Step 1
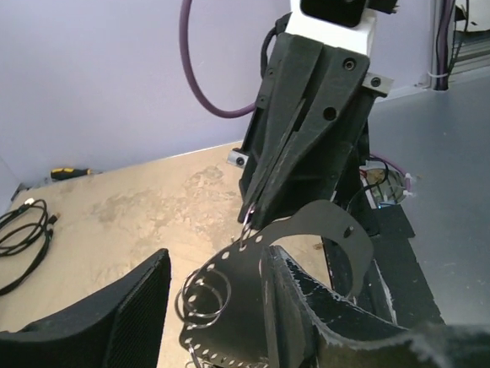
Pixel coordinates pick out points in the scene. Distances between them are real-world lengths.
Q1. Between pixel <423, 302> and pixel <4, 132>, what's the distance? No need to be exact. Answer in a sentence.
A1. They're about 939 millimetres apart.

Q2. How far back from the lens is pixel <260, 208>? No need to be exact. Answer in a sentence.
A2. That's 180 millimetres.

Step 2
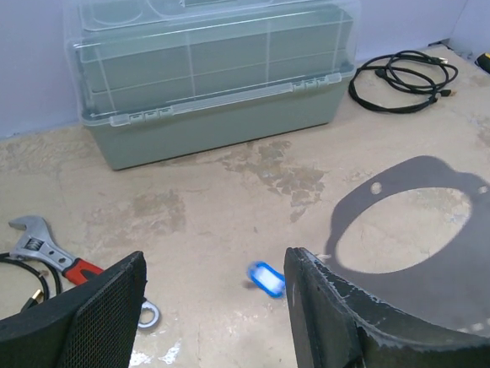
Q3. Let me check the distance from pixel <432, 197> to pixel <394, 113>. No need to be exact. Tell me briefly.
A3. About 208 millimetres apart.

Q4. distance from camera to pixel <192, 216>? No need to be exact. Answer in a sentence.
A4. Its depth is about 519 millimetres.

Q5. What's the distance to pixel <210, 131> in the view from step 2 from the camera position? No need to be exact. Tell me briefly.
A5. Somewhere near 569 millimetres.

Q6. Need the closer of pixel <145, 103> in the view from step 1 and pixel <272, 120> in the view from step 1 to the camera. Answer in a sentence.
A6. Pretty sure it's pixel <272, 120> in the view from step 1.

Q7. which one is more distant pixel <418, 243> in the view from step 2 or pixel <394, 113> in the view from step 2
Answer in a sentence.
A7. Pixel <394, 113> in the view from step 2 is further.

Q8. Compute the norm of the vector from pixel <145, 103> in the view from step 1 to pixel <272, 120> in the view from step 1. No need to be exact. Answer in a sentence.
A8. They're about 666 millimetres apart.

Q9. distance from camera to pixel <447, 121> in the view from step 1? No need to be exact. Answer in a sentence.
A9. I'd estimate 663 millimetres.

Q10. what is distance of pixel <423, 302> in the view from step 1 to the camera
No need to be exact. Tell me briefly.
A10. Approximately 423 millimetres.

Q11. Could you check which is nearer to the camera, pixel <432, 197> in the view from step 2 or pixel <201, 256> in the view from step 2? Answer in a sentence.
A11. Pixel <201, 256> in the view from step 2 sits closer.

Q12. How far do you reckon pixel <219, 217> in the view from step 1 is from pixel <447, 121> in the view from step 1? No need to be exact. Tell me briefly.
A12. About 448 millimetres apart.

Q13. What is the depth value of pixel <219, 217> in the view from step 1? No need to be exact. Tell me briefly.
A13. 634 millimetres, roughly.

